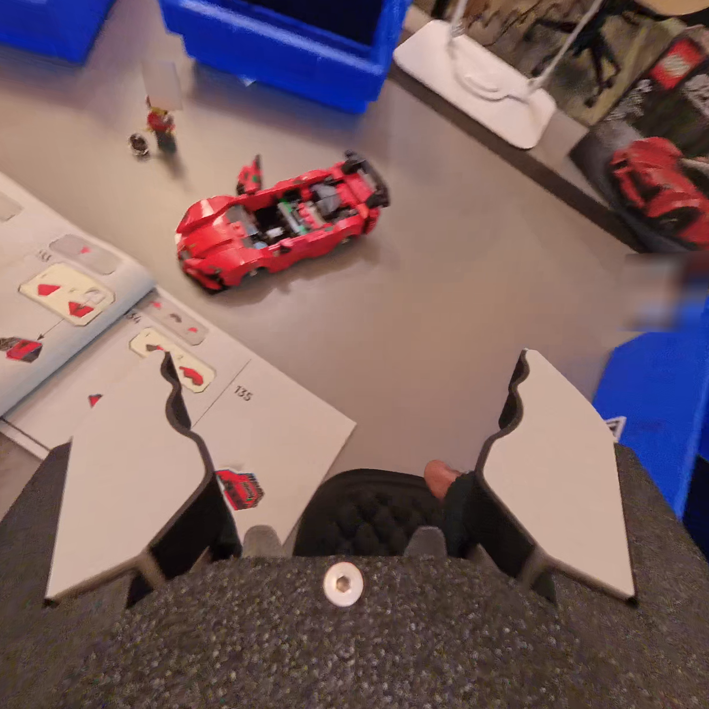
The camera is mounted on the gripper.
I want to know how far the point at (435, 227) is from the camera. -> 347 millimeters
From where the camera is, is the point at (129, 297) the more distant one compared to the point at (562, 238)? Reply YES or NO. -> NO
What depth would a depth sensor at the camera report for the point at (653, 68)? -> 372 millimeters
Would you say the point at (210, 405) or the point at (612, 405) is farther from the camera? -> the point at (612, 405)
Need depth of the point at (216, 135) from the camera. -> 314 millimeters
